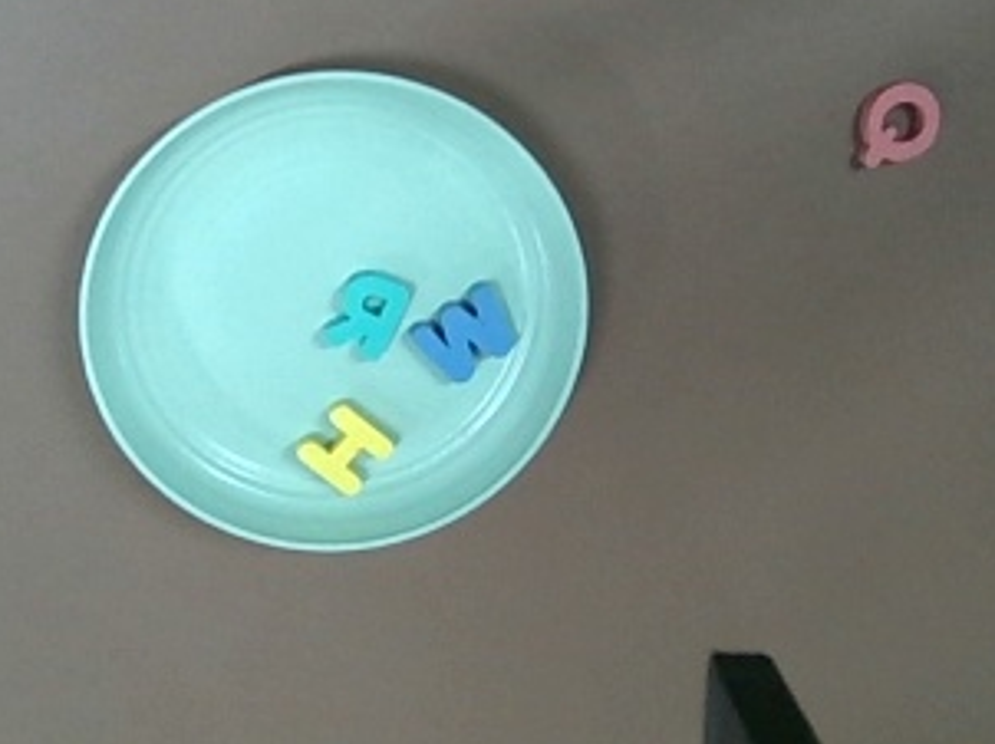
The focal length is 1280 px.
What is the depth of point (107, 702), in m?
0.562
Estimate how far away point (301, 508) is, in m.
0.535
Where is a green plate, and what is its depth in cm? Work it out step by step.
Position in the image: (311, 179)
Opposite edges: (80, 311), (584, 311)
Size in the image = 584 - 80 = 504 px
Real size ≈ 19.8 cm
Distance from the camera = focal length × real size / size in the image = 1280 × 19.8 / 504 = 50.3 cm
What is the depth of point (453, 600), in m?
0.571
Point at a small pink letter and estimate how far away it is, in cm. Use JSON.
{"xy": [897, 123], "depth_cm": 53.4}
